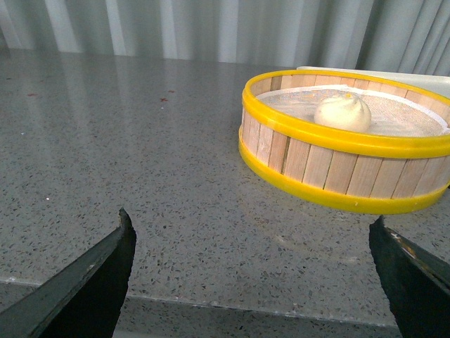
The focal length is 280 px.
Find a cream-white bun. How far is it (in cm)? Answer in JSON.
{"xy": [346, 112], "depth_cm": 27.8}
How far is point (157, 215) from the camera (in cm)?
21.8
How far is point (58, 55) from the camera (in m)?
0.767
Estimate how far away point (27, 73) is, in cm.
57.1
